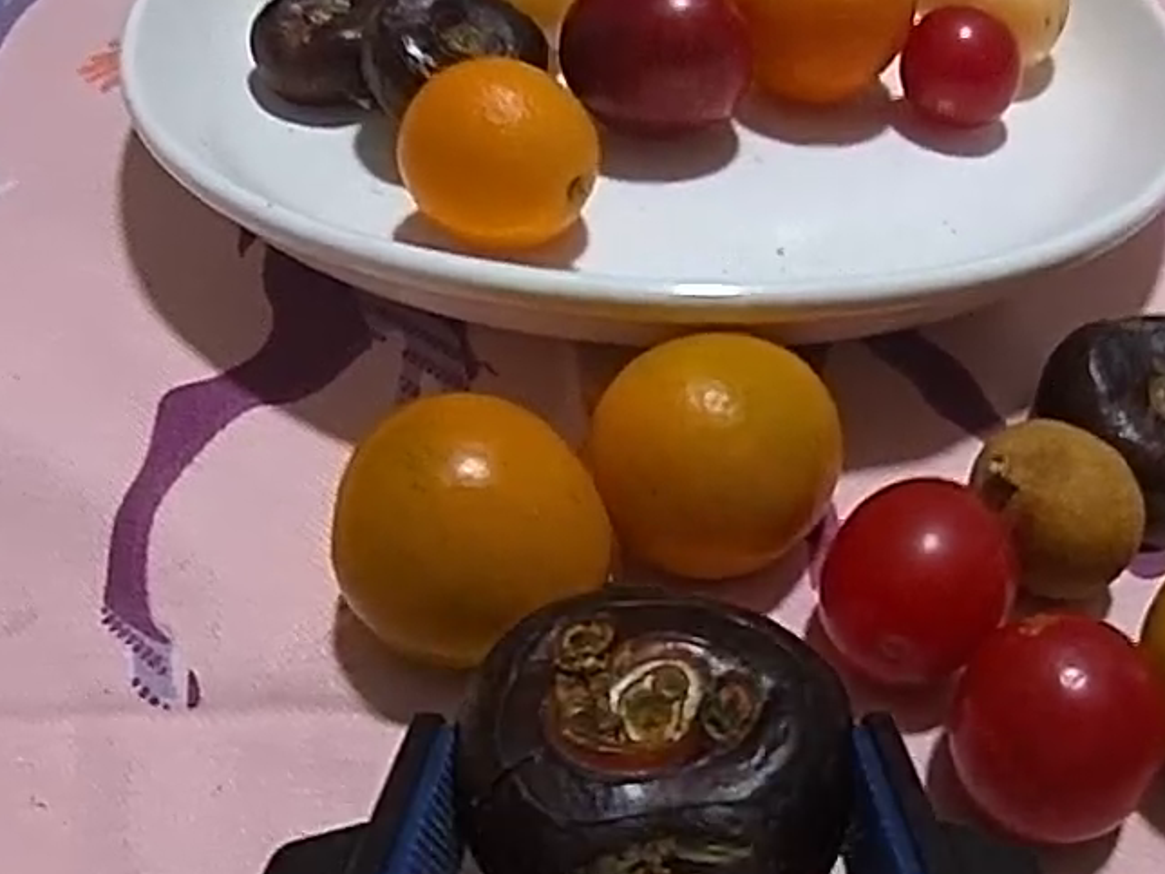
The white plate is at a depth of 8.8 inches.
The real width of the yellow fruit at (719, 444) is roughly 1.4 inches.
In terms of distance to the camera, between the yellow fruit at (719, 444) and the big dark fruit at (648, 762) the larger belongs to the yellow fruit.
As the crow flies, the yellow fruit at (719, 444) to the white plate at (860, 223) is 3.5 inches.
